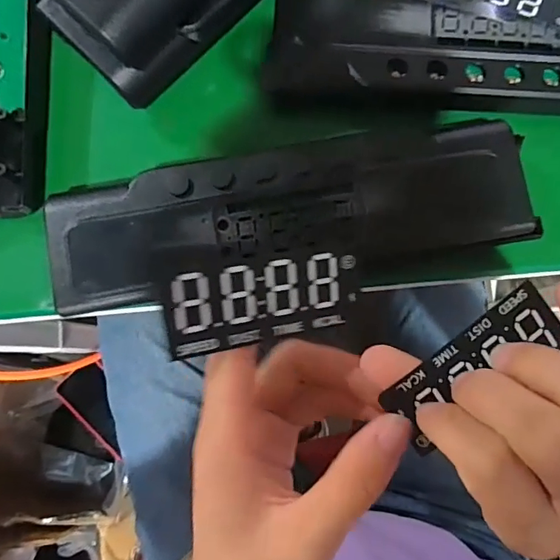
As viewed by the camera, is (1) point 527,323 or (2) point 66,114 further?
(2) point 66,114

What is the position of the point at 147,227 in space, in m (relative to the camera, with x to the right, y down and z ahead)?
(-0.064, -0.025, 0.248)

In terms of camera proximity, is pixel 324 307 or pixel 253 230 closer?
pixel 324 307

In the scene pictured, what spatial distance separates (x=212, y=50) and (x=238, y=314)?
19.3 cm

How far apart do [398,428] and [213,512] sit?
0.08 meters

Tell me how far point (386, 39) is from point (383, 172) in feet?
0.26

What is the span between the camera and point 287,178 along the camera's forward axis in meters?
0.25

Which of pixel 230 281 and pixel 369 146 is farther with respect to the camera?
pixel 369 146

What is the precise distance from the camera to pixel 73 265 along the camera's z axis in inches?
9.82

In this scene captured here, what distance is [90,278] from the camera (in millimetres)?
248

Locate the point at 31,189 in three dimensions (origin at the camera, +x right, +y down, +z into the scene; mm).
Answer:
(-134, -49, 282)

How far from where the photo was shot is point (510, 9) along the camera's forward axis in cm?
26.1

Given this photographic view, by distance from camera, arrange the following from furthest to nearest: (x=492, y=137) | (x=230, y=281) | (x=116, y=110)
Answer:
1. (x=116, y=110)
2. (x=492, y=137)
3. (x=230, y=281)

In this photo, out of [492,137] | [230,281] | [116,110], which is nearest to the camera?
[230,281]

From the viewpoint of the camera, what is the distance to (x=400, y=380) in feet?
0.60

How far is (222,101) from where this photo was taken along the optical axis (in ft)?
0.97

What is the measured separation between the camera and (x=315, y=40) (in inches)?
10.49

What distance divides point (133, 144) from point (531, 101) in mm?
236

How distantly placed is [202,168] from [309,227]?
0.206 ft

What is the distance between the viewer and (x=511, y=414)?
5.19 inches

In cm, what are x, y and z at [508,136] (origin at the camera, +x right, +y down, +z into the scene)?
(12.1, -7.5, 24.3)

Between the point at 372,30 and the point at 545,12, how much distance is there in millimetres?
99

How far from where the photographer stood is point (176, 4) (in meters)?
0.25
